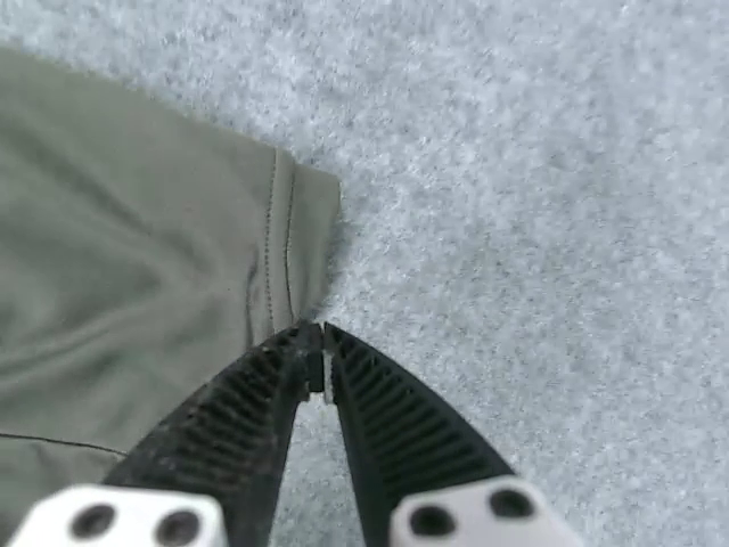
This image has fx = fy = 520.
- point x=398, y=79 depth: 21 cm.
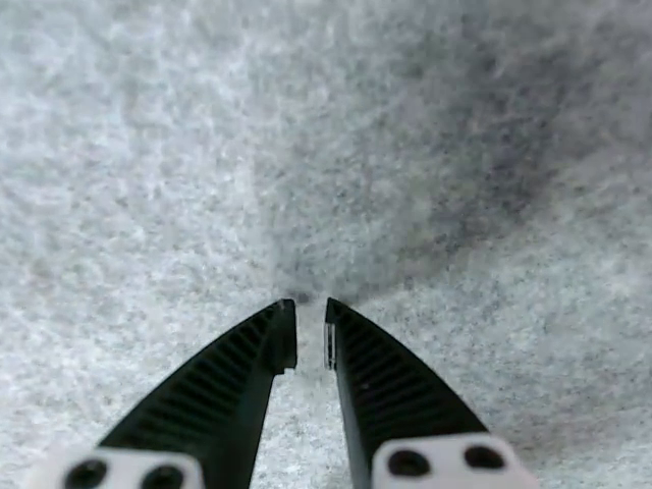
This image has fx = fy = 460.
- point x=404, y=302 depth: 15 cm.
